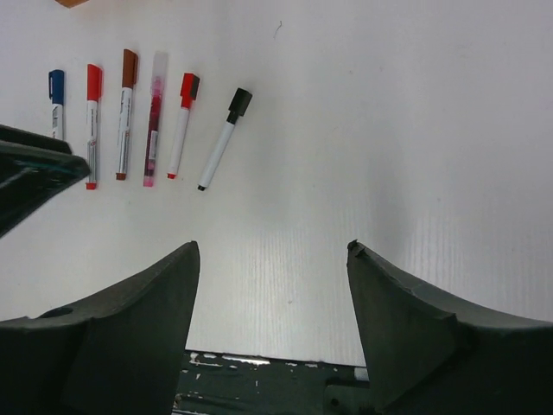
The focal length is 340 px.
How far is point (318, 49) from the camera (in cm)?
30.2
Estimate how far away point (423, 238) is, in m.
0.27
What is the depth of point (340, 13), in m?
0.30
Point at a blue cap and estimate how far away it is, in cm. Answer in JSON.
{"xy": [56, 77], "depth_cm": 38.9}
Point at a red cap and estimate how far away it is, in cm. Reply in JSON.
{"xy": [95, 73], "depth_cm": 37.1}
